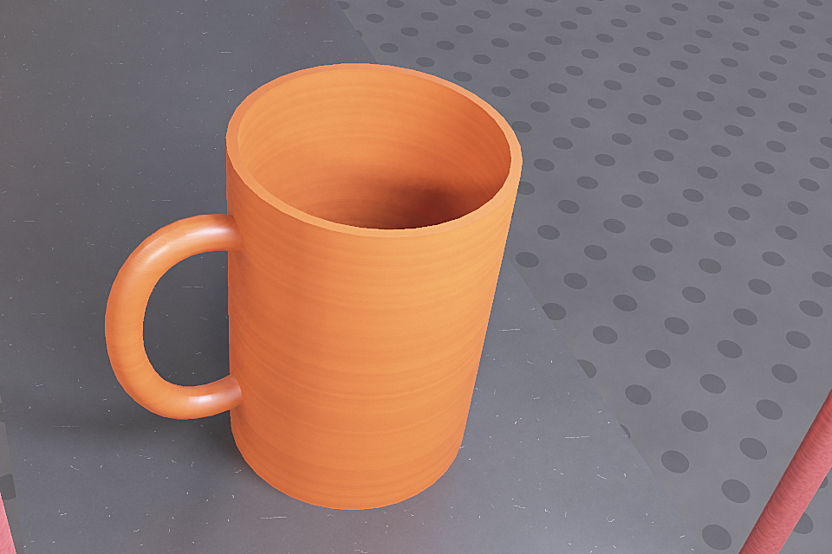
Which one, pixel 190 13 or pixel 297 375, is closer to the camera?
pixel 297 375

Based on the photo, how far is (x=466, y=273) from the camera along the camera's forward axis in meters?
0.274

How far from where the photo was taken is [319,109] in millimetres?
313

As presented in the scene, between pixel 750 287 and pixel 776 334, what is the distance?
5.5 centimetres

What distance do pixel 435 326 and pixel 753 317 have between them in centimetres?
63.4

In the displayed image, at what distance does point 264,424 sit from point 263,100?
0.096 m

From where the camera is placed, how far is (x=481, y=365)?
1.245 feet

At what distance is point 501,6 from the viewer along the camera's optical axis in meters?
1.203

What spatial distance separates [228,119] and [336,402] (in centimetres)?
22.1

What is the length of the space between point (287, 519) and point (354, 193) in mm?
105

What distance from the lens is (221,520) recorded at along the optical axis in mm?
320

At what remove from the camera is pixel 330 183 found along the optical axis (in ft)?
1.097

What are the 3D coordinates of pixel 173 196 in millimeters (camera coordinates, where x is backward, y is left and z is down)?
(-431, 100, -33)

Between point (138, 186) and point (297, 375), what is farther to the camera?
point (138, 186)

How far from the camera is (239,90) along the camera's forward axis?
1.622 feet

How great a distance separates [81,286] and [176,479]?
3.80 inches

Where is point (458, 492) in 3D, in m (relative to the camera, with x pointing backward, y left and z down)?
(-0.337, -0.014, 0.070)

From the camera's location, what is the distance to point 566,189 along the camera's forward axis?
0.956 metres

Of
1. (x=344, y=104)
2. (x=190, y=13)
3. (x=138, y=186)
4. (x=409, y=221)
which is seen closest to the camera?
(x=344, y=104)

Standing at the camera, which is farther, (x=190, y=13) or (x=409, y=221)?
(x=190, y=13)

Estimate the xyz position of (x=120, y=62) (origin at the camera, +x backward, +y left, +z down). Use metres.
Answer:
(-0.501, 0.141, -0.103)

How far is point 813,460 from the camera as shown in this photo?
270mm

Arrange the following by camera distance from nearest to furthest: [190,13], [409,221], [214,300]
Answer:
[409,221]
[214,300]
[190,13]
